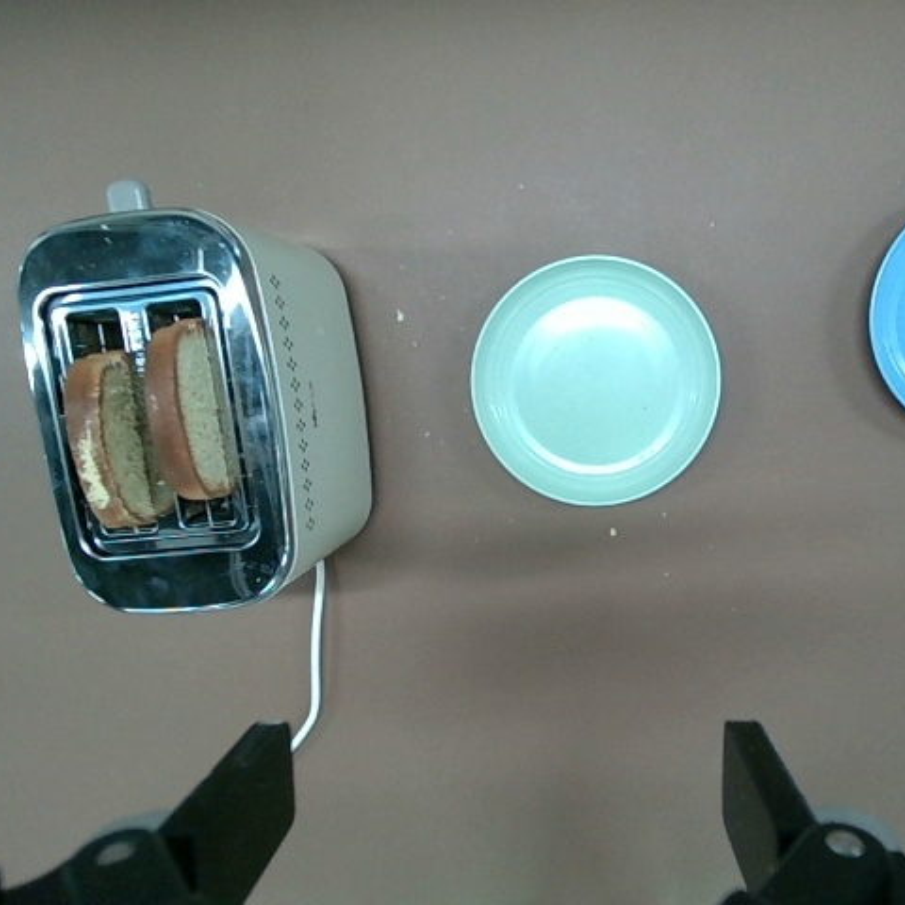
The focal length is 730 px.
To widen the gripper's gap from the slice, is a move to the left or to the right needed?
right
Does the gripper overshoot the slice with its fingertips when it advances 20 centimetres in its pointing direction? Reply YES or NO.
NO
which way would the toaster have to go, left or right, to be in the middle of the frame horizontally?
right
Looking at the photo, should the gripper move up or down to increase its distance from the toaster?
down
